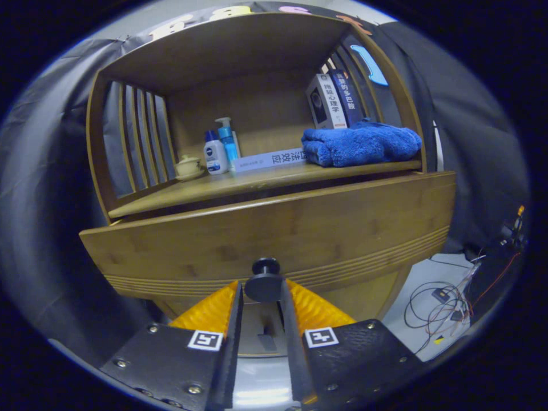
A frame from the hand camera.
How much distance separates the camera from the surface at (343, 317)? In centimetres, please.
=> About 7.9 cm.
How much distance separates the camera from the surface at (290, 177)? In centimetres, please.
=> About 23.5 cm.
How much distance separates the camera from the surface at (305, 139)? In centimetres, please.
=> About 36.4 cm.
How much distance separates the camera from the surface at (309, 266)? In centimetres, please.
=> About 18.8 cm.
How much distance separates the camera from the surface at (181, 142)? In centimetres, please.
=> About 55.3 cm.
